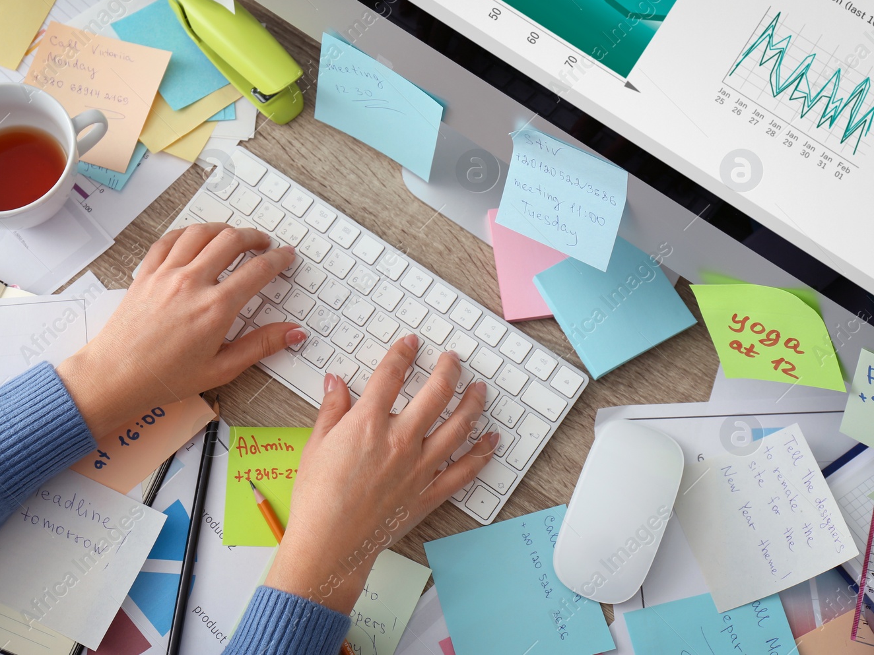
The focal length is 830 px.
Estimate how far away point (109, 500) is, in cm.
51.4
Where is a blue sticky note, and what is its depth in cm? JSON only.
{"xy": [613, 307], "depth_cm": 52.9}
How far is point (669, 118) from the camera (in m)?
0.393
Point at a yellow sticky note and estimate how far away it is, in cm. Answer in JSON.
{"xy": [768, 336], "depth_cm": 47.9}
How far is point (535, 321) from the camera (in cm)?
53.4
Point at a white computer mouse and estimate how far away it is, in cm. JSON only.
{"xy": [618, 512], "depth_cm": 48.8}
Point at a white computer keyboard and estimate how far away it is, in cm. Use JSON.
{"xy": [382, 312], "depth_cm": 52.4}
